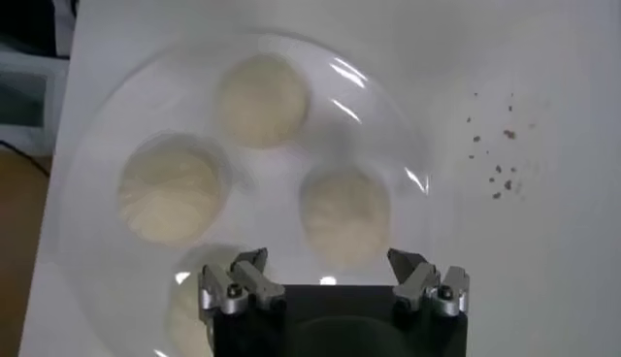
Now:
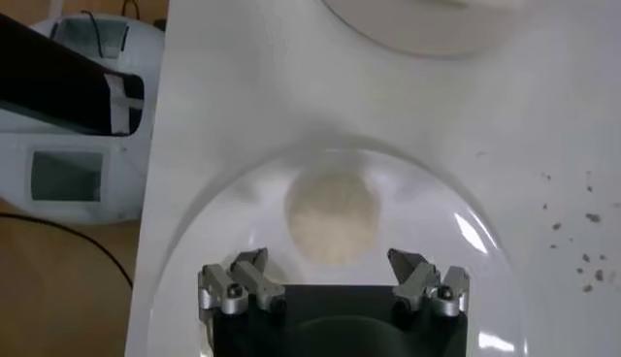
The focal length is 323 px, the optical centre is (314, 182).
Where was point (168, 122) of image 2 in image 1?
out of view
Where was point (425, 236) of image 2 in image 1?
[352, 134]
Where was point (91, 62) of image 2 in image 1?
out of view
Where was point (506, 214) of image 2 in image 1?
[432, 123]
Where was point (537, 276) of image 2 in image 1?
[453, 182]
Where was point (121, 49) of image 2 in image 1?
out of view
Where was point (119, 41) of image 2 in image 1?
out of view
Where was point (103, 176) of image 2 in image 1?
[47, 101]
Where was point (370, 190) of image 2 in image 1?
[301, 85]
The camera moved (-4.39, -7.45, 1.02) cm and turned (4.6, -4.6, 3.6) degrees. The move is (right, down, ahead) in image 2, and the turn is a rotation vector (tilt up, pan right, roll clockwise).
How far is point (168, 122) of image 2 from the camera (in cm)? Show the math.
Same point in image 1: out of view, so can't triangulate
Estimated depth ≈ 31.4 cm
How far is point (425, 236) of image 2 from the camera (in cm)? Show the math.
Same point in image 1: (352, 134)
Lens distortion: small
Without the rotation = (352, 134) rotated by (-4.6, 4.6, -3.6) degrees = (376, 157)
Disparity in y = 157 - 236 = -79 px
Pixels from centre = 157 - 182 = -25 px
Depth = (focal length * move down - pixels from centre * move ahead) / disparity = (323 * (-7.45) - (-25) * 1.02) / (-79) = (-2406.35 - (-25.5)) / (-79) = -2380.85 / (-79) = 30.1 cm
